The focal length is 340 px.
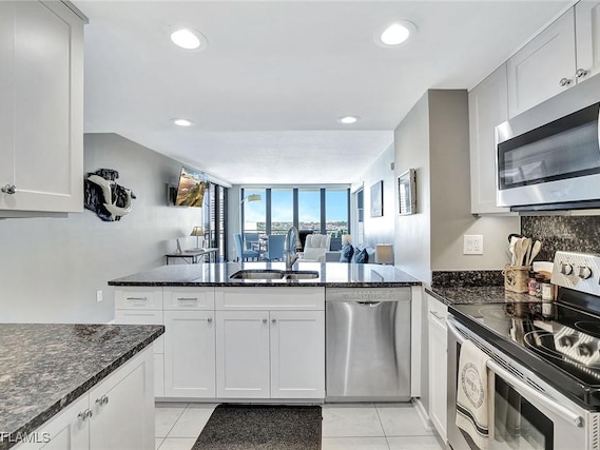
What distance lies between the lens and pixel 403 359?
93.3 inches

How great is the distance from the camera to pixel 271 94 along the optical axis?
231 centimetres

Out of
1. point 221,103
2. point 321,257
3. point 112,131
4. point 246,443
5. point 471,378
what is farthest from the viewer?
point 321,257

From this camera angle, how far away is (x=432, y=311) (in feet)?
6.80

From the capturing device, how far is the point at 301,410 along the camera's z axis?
240 cm

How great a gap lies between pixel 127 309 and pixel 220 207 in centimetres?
740

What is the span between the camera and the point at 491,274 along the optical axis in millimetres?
2160

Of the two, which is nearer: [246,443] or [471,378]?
[471,378]

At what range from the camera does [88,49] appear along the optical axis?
5.73 feet

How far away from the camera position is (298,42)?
5.42ft

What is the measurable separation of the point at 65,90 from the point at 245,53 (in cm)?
83

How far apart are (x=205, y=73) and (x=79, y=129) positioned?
830 mm

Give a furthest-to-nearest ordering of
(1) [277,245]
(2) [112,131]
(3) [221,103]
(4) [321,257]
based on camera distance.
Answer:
(1) [277,245]
(4) [321,257]
(2) [112,131]
(3) [221,103]

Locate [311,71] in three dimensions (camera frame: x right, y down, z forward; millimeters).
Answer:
(70, -886, 1954)

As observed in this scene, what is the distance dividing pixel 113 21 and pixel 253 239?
911cm

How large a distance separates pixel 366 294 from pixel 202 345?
120 cm

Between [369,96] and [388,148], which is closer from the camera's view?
[369,96]

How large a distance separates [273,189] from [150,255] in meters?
5.70

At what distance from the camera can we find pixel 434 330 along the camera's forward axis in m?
2.03

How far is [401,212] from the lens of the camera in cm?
284

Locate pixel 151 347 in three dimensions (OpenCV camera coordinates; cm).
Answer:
(-61, 50, 142)

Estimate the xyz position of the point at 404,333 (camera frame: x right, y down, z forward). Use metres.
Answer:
(0.74, 0.76, 2.36)

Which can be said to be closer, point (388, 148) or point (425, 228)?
point (425, 228)
